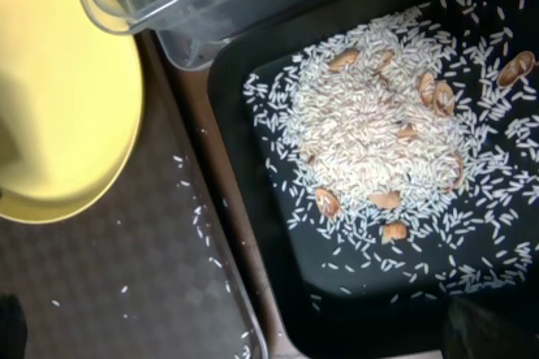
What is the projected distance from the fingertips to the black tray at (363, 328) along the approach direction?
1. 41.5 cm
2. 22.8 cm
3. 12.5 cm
3
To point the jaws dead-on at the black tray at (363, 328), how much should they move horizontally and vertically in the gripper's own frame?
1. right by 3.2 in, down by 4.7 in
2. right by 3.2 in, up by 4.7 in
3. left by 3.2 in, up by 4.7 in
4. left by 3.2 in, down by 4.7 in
1
